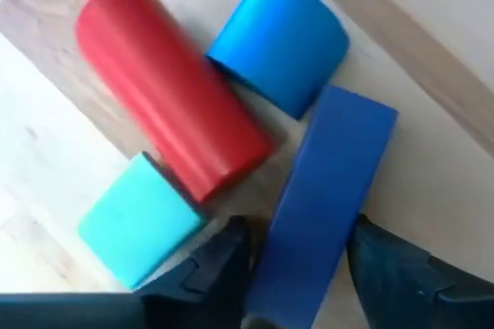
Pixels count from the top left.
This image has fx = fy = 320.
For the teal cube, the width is 3.5 cm.
